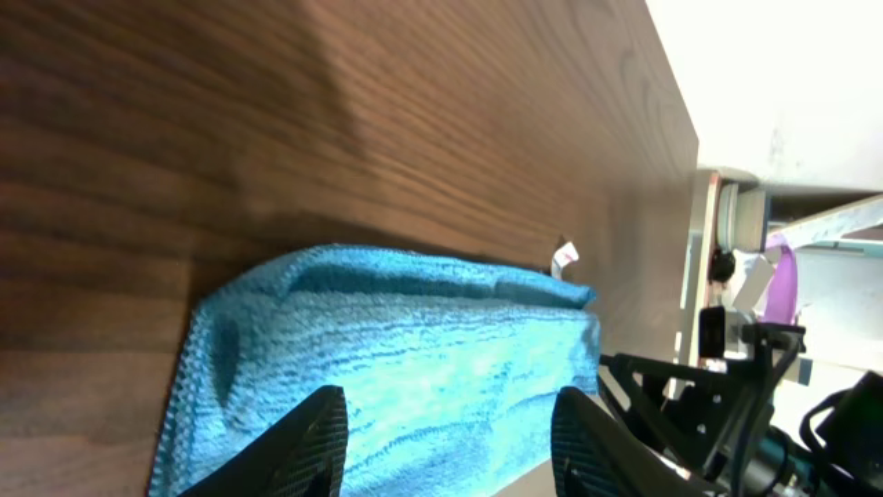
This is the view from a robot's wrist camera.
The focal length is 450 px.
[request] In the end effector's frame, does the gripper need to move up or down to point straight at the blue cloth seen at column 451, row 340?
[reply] Down.
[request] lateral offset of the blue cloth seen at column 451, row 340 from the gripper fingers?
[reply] Right by 0.4 centimetres.
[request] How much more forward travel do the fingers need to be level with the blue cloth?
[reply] 7.6 centimetres.
